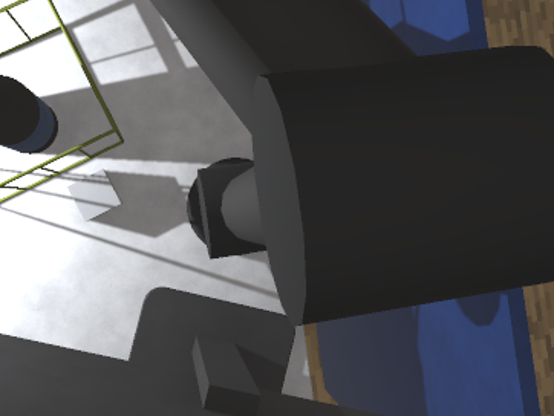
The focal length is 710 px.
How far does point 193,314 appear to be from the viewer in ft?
3.25

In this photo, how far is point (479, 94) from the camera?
25.7 centimetres

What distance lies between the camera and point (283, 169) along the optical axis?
0.26 m

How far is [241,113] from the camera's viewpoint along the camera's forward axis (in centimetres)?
32.0

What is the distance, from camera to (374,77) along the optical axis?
264mm

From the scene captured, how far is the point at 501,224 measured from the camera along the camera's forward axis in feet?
0.83

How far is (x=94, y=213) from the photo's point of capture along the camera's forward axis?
3.039 feet

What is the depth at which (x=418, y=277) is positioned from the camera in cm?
25.8

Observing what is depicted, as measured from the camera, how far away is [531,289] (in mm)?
2057
